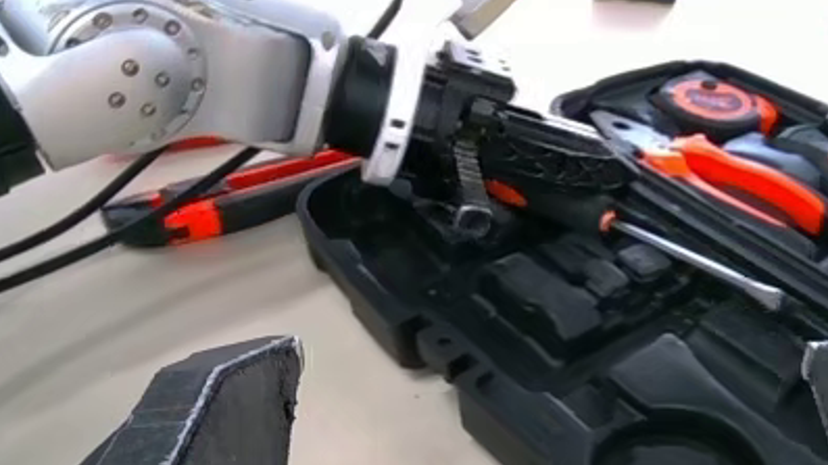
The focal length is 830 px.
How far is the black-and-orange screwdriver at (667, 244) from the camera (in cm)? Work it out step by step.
Actual span ≈ 11.5 cm
Edge pixels: (522, 187), (780, 290)
Span in the image = √((780 - 522)² + (290 - 187)²) = 278 px
Depth = focal length · actual span / span in the image = 830 · 11.5 / 278 = 34.3 cm
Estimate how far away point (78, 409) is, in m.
0.292
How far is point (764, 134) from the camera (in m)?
0.432
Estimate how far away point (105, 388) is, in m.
0.300
